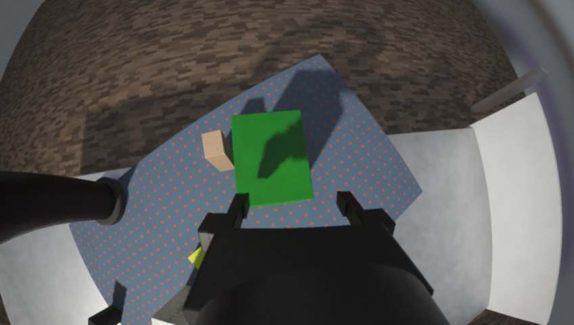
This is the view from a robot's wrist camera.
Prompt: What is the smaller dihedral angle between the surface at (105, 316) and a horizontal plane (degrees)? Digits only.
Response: 90

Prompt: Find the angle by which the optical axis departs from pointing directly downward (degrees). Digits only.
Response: 13

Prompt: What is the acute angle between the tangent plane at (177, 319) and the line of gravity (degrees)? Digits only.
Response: 0

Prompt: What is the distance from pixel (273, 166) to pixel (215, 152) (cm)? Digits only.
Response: 9.8

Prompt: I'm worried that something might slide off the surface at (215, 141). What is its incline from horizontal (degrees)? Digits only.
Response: 0

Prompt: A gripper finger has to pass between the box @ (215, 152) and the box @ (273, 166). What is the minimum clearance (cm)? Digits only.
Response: 1.8

